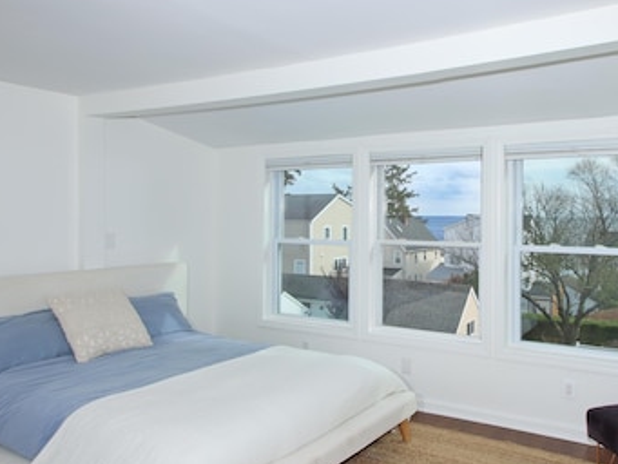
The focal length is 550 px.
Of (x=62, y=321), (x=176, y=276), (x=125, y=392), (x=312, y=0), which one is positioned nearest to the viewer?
(x=312, y=0)

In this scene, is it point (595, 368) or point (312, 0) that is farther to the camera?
point (595, 368)

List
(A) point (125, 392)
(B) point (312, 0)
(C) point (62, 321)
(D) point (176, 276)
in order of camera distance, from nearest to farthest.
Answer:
(B) point (312, 0), (A) point (125, 392), (C) point (62, 321), (D) point (176, 276)

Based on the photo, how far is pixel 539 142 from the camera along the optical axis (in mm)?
3496

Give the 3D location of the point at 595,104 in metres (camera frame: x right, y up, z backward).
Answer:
(1.74, 0.78, -3.08)

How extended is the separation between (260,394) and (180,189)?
2.67 metres

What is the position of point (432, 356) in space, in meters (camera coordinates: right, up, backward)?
(0.94, -0.93, -4.03)

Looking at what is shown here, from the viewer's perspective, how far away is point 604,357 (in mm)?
3309

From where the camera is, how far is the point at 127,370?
3.24m

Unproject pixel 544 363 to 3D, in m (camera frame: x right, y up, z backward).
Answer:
(1.59, -0.88, -3.50)

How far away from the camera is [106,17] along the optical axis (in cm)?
256

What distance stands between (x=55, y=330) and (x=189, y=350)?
2.68 feet

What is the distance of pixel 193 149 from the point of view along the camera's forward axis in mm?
5091

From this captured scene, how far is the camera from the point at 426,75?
2.67 m

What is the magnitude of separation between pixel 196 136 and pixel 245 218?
2.75ft

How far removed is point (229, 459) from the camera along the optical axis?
2269 mm

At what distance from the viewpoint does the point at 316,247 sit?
4.92 metres

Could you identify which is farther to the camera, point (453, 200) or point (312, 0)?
point (453, 200)

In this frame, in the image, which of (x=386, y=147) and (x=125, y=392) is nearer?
(x=125, y=392)

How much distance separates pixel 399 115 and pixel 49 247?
2686 mm

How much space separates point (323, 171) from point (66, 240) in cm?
205

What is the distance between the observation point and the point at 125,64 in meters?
3.31

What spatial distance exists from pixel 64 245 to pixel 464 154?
3025 mm
